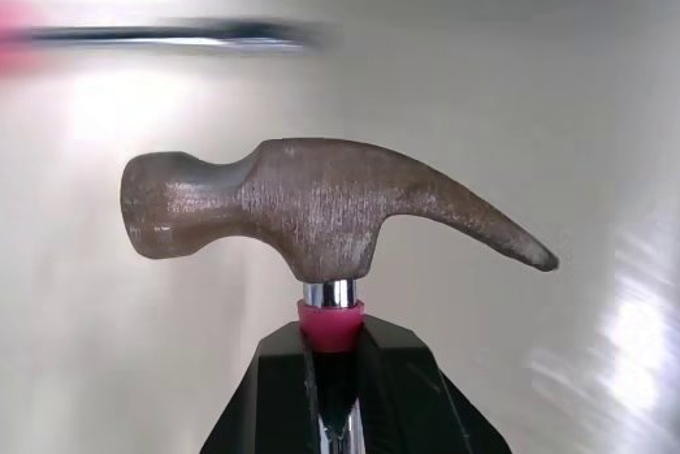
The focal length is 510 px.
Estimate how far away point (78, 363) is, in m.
0.148
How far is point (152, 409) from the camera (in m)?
0.148
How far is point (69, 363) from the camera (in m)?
0.148
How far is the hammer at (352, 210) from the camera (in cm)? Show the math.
Actual size ≈ 6.7 cm
Edge pixels: (121, 210), (498, 210)
Size in the image = 498 − 121 = 377 px
Distance = focal length × actual size ÷ size in the image = 510 × 6.7 ÷ 377 = 9.1 cm
